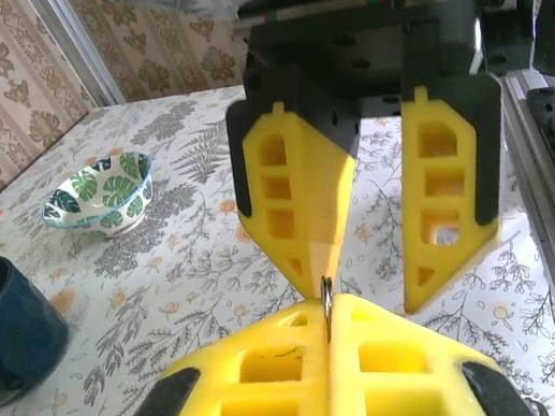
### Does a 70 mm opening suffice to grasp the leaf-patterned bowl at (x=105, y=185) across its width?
no

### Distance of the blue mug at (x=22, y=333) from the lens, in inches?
It's roughly 12.4 in from the lens.

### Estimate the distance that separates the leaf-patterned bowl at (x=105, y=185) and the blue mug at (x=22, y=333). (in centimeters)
My estimate is 21.8 cm.

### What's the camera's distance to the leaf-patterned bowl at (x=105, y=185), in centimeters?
50.5 cm.

